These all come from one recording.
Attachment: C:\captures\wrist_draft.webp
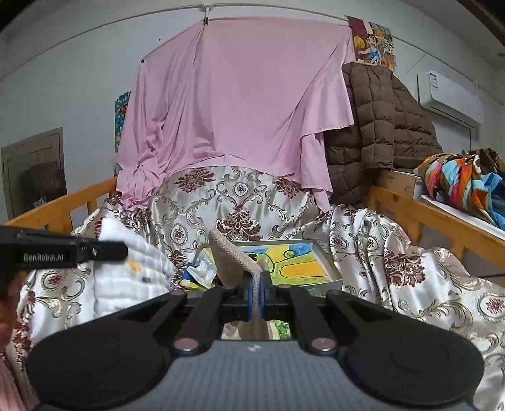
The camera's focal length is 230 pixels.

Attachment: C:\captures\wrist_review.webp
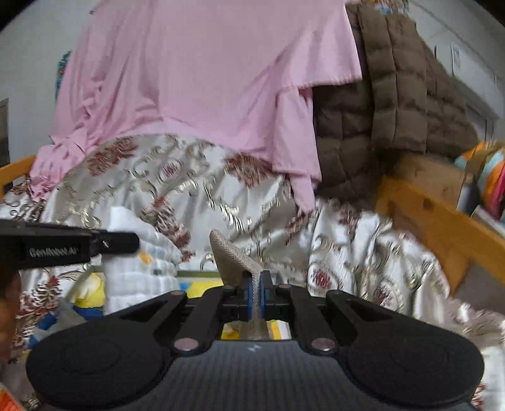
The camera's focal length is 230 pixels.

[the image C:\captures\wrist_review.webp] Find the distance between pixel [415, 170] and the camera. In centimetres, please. 42.4 cm
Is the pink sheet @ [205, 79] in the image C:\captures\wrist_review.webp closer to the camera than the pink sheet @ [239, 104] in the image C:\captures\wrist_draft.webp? yes
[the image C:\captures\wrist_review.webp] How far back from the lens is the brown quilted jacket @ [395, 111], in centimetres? 39.2 cm
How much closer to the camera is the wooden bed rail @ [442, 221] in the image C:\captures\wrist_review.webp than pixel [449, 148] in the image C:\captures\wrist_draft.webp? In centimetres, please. 99.1 cm
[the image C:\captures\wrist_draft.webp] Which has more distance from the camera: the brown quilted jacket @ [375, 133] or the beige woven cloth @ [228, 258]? the brown quilted jacket
